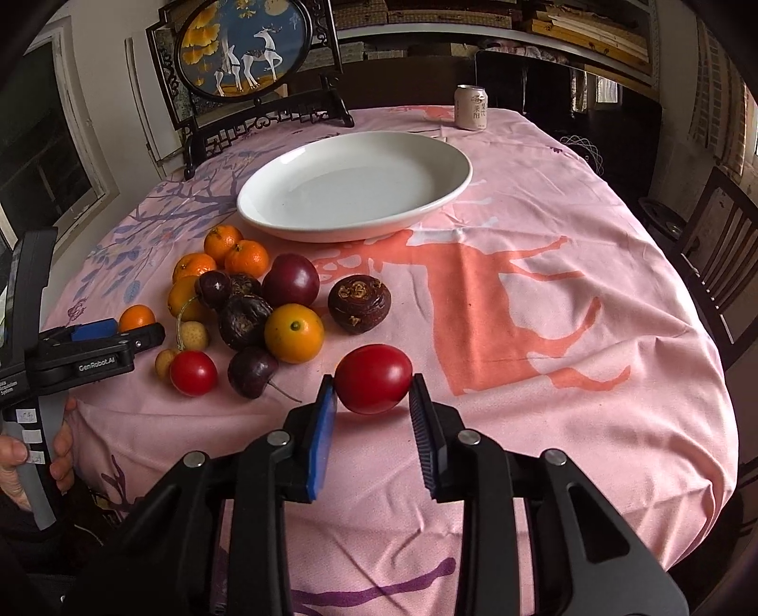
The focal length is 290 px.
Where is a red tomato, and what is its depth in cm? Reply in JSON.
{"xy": [372, 377], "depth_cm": 11.2}
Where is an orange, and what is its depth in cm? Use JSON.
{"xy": [293, 332], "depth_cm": 15.6}
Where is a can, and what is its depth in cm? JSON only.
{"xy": [469, 97], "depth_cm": 41.1}
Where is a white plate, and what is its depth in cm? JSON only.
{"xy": [359, 185], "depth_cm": 31.1}
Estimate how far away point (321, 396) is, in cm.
10.3
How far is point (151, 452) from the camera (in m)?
0.110
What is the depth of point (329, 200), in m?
0.296
